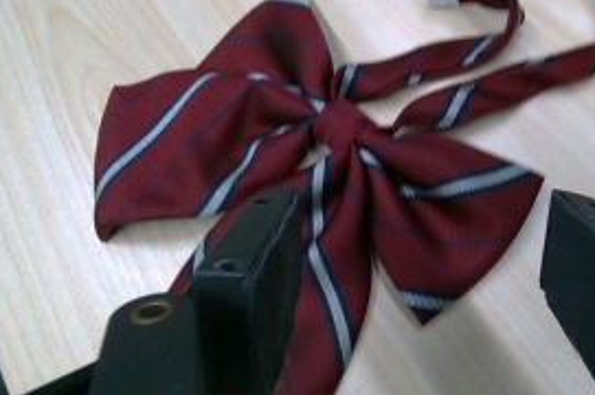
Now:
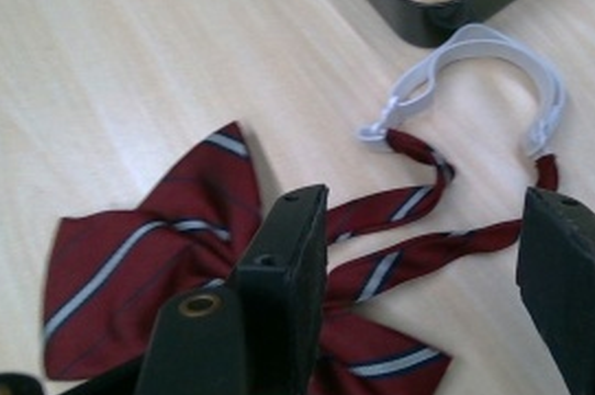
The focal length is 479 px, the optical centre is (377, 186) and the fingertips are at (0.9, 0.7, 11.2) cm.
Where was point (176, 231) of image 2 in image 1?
[238, 82]
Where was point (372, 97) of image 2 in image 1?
out of view
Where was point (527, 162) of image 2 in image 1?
out of view
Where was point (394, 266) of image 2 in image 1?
[472, 95]
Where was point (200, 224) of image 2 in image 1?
[263, 77]
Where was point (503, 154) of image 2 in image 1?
[569, 2]
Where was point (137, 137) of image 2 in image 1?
[191, 12]
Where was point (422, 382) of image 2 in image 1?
[516, 201]
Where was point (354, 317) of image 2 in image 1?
[436, 137]
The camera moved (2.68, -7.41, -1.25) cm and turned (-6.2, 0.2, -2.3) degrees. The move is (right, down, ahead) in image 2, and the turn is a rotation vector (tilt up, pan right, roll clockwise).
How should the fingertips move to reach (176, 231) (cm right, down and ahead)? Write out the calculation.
In image 1: (238, 82)
Lens distortion: small
Without the rotation = (238, 82) rotated by (6.2, -0.2, 2.3) degrees = (237, 20)
Disparity in y = 20 - 231 = -211 px
Pixels from centre = 20 - 186 = -166 px
Depth = (focal length · move down - pixels from centre · move ahead) / disparity = (479 · (-7.41) - (-166) · (-1.25)) / (-211) = (-3549.39 - 207.5) / (-211) = -3756.89 / (-211) = 17.8 cm
Right of the camera = (x - centre x) · depth / focal length = (176 - 377) · 17.8 / 479 = -7.5 cm
Down from the camera = (y - centre y) · depth / focal length = (231 - 186) · 17.8 / 479 = 1.7 cm
From the fingertips = (right, down, depth) - fingertips = (-7.5, 1.7, 17.8) - (0.9, 0.7, 11.2) = (-8.4, 1.0, 6.6) cm
Is that point where the fingertips would close? no
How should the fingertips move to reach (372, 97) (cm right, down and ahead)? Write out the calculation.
In image 1: out of view, so can't triangulate
Depth by eye ≈ 19.5 cm
Right of the camera = (x - centre x) · depth / focal length = (372 - 377) · 19.5 / 479 = -0.2 cm
Down from the camera = (y - centre y) · depth / focal length = (97 - 186) · 19.5 / 479 = -3.6 cm
From the fingertips = (right, down, depth) - fingertips = (-0.2, -3.6, 19.5) - (0.9, 0.7, 11.2) = (-1.1, -4.3, 8.3) cm
Is that point where the fingertips would close? no
